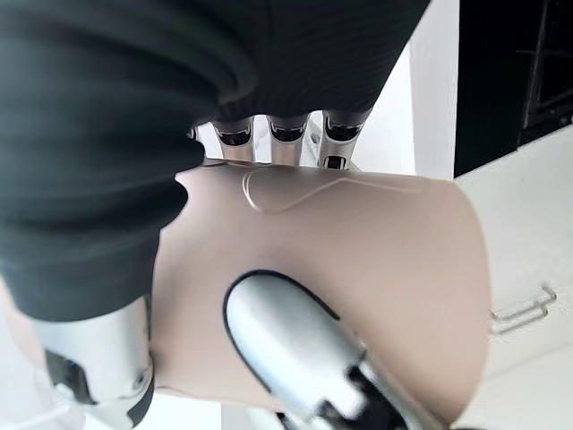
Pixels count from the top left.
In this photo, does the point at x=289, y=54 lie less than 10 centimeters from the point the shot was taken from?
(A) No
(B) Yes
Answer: (B) Yes
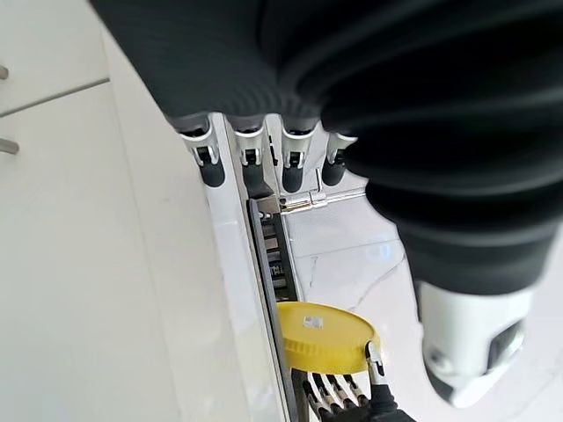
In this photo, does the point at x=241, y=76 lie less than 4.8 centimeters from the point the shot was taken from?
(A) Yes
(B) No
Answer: (B) No
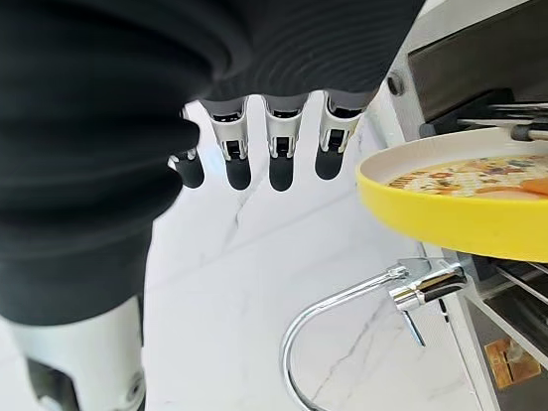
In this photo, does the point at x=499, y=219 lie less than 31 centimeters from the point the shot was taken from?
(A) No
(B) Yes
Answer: (B) Yes
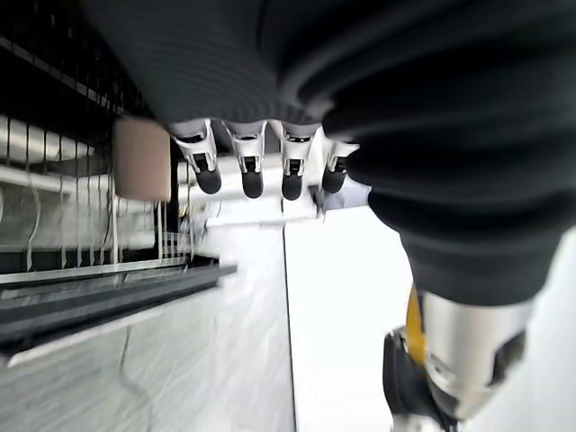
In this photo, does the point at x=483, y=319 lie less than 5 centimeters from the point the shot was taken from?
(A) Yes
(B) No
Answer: (B) No
